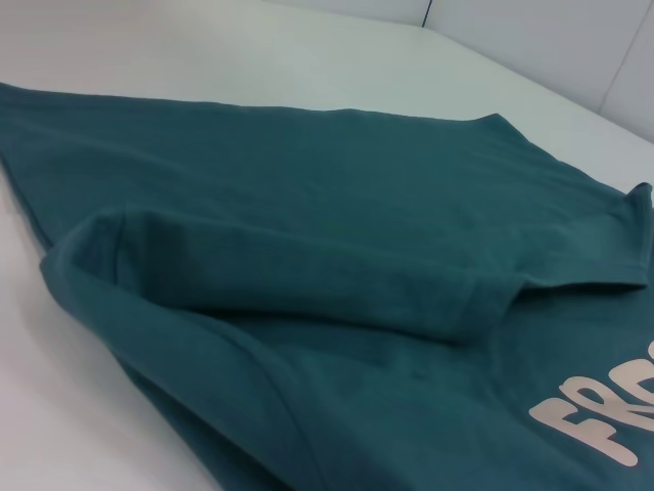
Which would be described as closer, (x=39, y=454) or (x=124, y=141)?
(x=39, y=454)

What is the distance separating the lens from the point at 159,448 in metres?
0.23

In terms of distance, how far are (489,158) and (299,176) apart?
0.781ft

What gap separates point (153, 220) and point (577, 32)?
881 mm

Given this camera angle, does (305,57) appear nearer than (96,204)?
No

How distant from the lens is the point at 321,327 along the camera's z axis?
12.33 inches

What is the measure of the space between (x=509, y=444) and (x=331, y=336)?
0.10 m

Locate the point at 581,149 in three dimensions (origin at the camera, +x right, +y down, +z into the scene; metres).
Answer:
(0.310, -0.119, 0.744)

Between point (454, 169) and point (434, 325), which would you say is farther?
point (454, 169)

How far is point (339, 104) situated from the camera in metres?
0.64

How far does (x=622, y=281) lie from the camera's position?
443mm

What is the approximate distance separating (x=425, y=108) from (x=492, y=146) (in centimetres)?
10.7

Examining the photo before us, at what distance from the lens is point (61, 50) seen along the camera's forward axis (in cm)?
56.2

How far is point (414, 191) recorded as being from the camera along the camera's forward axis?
1.621 feet

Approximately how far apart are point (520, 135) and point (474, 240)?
11.98 inches

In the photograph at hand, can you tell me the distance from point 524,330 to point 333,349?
12.6 centimetres

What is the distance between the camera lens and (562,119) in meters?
0.85

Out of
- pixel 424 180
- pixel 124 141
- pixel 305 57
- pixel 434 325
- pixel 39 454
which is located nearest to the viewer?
pixel 39 454

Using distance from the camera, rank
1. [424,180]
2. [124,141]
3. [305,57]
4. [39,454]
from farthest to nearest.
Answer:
[305,57] > [424,180] > [124,141] > [39,454]

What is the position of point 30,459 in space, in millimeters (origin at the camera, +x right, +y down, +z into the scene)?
(-100, 72, 216)

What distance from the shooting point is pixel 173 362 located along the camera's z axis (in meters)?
0.25

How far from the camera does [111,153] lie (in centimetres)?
41.6

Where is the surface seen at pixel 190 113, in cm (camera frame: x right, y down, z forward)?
(-10.6, -11.2, 51.2)
